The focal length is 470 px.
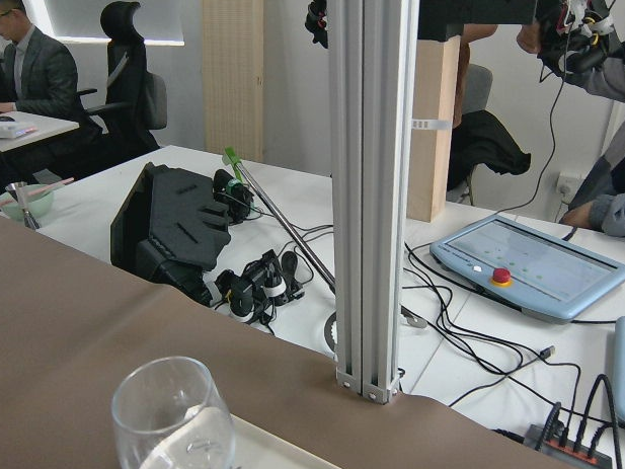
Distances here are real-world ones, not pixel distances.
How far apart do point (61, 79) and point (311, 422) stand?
2.694 metres

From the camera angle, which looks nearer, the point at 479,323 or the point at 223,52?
the point at 479,323

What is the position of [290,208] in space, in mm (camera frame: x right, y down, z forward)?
(-57, -68, 1205)

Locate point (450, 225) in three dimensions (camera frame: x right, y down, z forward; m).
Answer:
(0.320, -0.021, 1.086)

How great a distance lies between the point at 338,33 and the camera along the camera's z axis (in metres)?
0.363

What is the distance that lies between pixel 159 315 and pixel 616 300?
2.520ft

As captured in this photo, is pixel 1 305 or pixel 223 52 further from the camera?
pixel 223 52

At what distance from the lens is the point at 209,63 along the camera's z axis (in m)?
2.636

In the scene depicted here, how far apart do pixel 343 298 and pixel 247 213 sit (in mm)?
704

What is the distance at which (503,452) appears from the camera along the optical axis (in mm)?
463

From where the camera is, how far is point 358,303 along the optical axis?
47.4 cm

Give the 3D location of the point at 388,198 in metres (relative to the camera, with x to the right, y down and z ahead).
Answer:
(0.065, -0.031, 0.402)

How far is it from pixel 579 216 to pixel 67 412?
43.07 inches

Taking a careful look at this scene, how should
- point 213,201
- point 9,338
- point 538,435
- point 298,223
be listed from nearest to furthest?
point 538,435, point 9,338, point 213,201, point 298,223

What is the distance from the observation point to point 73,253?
853mm

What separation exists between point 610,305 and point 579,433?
346mm

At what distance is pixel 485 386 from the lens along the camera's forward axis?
66.2 centimetres

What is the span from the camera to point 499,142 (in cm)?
193.4

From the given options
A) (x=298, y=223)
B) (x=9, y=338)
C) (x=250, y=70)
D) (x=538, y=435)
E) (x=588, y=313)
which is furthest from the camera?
(x=250, y=70)

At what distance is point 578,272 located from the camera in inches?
33.17

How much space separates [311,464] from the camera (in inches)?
18.15

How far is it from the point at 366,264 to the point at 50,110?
2503mm
